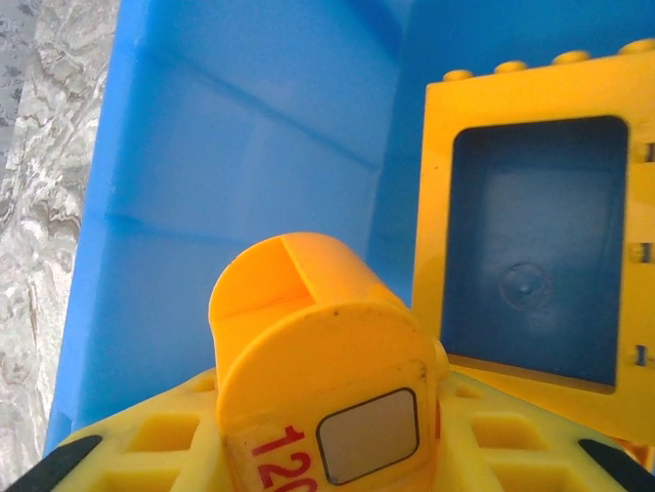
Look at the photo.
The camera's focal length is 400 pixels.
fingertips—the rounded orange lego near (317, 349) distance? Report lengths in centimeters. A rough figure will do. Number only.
4

